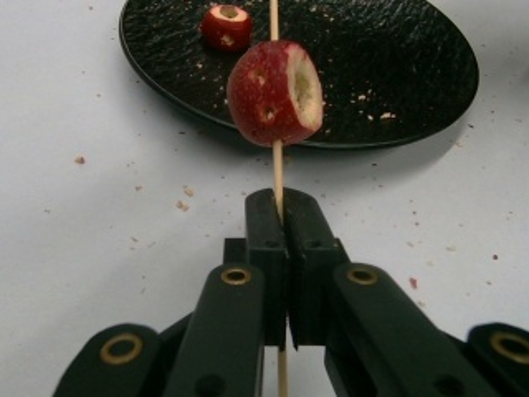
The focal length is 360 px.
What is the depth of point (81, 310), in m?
0.13
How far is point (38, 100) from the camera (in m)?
0.19
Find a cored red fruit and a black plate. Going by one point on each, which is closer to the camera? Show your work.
Cored red fruit: at (275, 88), depth ≈ 8.4 cm
Black plate: at (389, 50), depth ≈ 22.8 cm
Compare the depths: 8.4 < 22.8
Closer: cored red fruit
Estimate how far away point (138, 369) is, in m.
0.05
